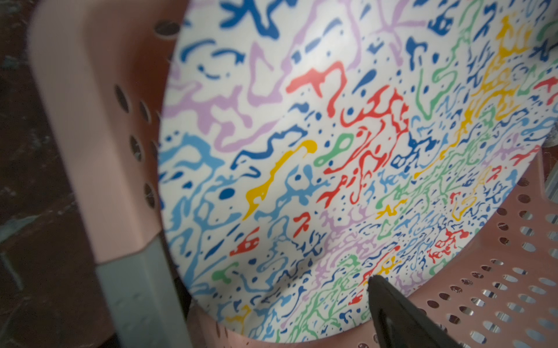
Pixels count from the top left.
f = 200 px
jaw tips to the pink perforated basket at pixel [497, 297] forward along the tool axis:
1.4 inches.
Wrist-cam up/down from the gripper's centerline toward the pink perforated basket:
Down.
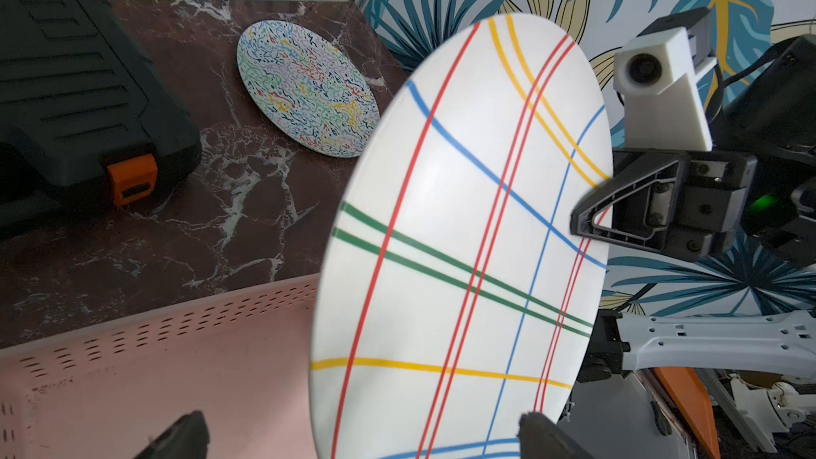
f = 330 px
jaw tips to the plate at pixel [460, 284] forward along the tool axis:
2.5 inches.
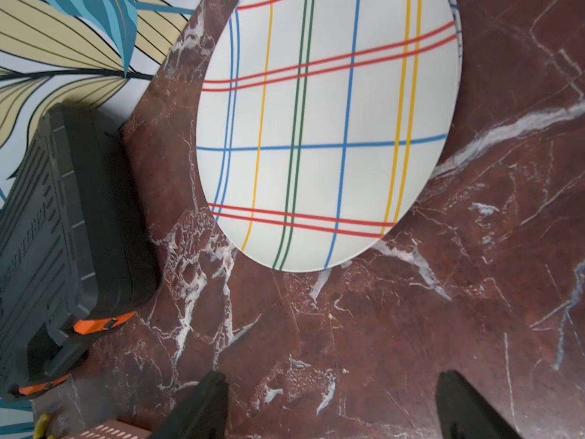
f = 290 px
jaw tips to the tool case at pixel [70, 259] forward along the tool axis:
7.9 inches.
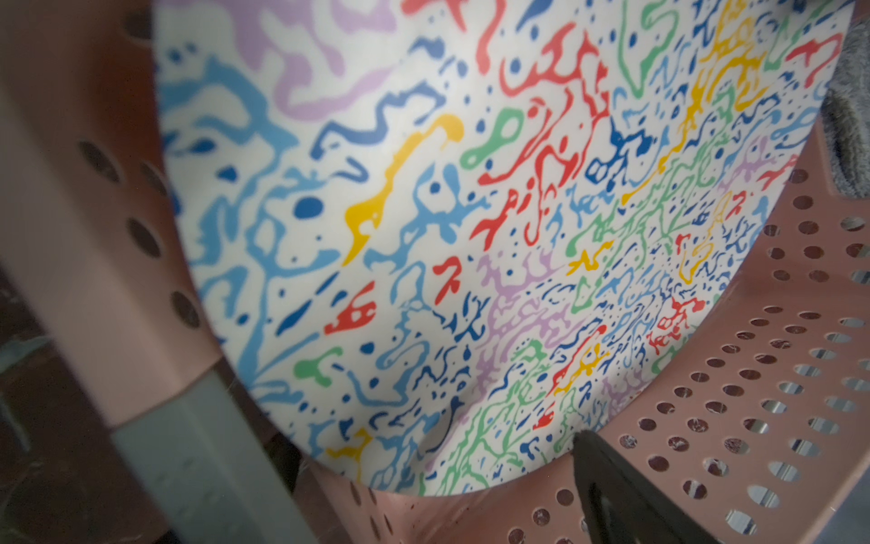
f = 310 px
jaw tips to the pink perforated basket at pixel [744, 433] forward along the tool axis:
1.6 inches.
